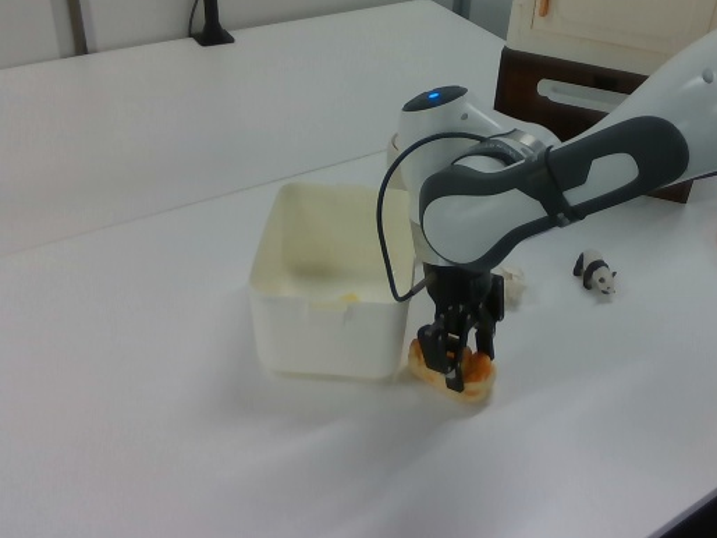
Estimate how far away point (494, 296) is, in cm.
100.8
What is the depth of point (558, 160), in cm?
67.8
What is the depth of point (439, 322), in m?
0.932
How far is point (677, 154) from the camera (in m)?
0.641
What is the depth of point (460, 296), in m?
0.915
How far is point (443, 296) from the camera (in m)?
0.921
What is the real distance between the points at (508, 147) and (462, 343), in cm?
26.9
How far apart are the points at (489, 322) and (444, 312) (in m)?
0.080
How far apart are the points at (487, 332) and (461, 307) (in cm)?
8.4
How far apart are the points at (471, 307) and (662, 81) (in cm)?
39.4
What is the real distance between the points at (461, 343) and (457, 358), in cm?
2.1
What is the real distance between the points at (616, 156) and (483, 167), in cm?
13.5
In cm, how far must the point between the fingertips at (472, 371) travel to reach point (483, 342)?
3.8
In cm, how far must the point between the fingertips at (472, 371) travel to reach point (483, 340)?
3.9
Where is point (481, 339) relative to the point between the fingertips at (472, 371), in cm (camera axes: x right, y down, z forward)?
1.0, -3.6, 1.2
